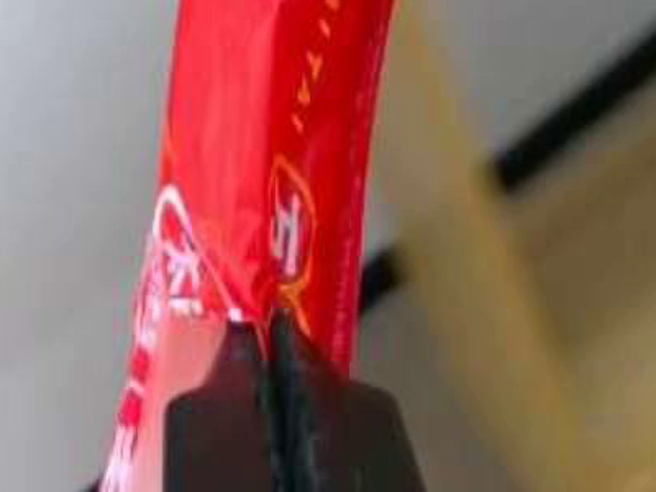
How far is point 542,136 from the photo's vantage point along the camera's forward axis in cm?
115.6

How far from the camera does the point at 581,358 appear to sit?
0.690 meters

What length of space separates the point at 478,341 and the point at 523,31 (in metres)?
0.502

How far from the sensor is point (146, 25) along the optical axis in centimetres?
100.4

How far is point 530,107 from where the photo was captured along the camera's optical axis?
3.768ft

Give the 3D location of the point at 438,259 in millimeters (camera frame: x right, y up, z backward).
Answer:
(87, -10, -681)

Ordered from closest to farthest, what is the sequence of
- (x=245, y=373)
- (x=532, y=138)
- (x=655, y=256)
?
(x=245, y=373) → (x=655, y=256) → (x=532, y=138)

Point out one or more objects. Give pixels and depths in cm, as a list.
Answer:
- wrapper [276, 95]: 15.1 cm

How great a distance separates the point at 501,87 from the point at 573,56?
9.8cm

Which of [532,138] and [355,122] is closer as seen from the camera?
[355,122]

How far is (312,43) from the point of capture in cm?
15.4

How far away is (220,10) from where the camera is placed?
0.510ft

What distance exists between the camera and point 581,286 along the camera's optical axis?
0.756 m

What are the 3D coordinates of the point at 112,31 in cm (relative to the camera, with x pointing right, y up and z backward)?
(-27.2, 20.2, -99.6)

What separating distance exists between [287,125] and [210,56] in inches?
0.73

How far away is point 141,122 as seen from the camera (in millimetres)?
1026

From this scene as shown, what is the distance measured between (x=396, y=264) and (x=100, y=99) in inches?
17.09

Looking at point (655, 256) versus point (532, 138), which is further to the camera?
point (532, 138)
